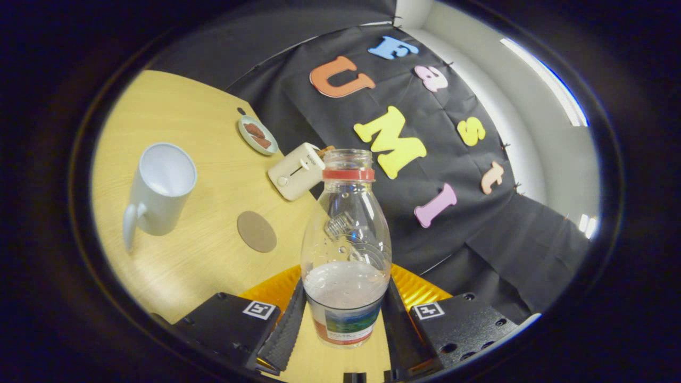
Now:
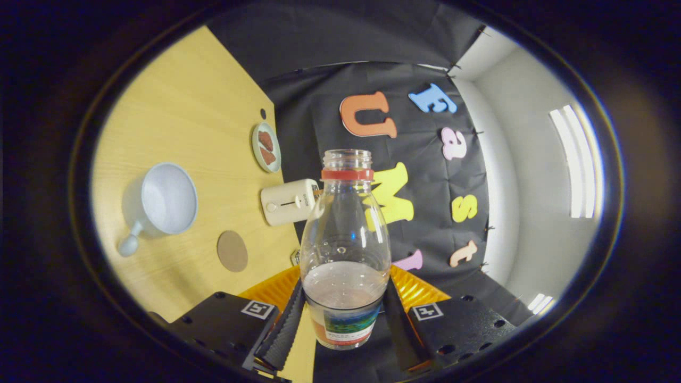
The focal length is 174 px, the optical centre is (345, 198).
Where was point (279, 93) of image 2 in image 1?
[248, 91]
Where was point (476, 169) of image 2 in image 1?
[465, 94]
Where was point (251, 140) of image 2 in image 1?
[240, 133]
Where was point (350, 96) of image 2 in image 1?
[315, 68]
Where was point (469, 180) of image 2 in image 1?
[463, 104]
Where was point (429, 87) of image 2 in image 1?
[383, 40]
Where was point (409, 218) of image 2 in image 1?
[423, 154]
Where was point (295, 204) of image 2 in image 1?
[303, 168]
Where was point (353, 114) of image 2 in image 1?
[325, 81]
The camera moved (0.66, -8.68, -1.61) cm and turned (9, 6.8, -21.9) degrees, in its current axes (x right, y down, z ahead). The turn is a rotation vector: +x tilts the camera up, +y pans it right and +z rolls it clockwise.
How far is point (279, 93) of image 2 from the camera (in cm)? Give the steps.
Same point in image 1: (248, 91)
Lens distortion: too large to triangulate
Depth by eye ≈ 73.9 cm
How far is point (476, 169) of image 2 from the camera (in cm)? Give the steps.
Same point in image 1: (465, 94)
Lens distortion: too large to triangulate
Depth by eye ≈ 99.7 cm
